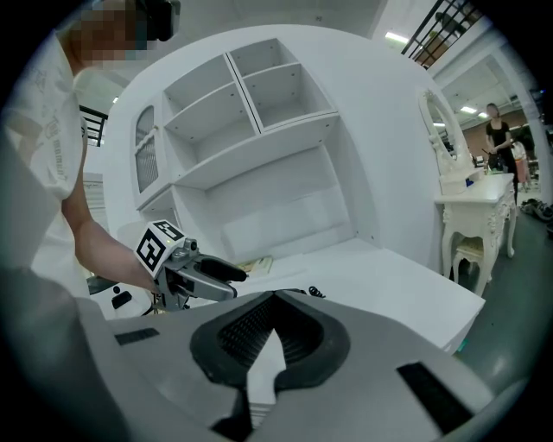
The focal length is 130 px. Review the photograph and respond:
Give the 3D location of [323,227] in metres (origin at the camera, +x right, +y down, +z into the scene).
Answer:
(0.233, 0.029, 0.635)

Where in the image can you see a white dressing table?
[475, 199]

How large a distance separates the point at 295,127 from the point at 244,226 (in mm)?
505

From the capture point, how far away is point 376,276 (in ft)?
0.920

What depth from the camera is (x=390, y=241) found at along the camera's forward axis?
1.993 feet

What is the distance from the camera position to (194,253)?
0.740 feet

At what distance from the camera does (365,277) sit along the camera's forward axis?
0.297m

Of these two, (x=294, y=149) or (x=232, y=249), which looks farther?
(x=232, y=249)

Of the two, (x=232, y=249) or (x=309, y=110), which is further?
(x=232, y=249)

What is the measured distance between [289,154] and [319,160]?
14.9 cm

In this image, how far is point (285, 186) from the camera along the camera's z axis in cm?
62.8

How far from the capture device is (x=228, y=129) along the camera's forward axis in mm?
612

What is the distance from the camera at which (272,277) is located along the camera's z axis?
480mm

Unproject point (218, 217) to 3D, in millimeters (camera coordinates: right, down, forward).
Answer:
(-324, -25, 682)

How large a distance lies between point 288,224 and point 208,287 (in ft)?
1.693

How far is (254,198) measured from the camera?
2.133 ft

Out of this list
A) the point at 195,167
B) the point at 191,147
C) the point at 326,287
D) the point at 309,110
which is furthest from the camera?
the point at 191,147

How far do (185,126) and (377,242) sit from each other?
3.260ft
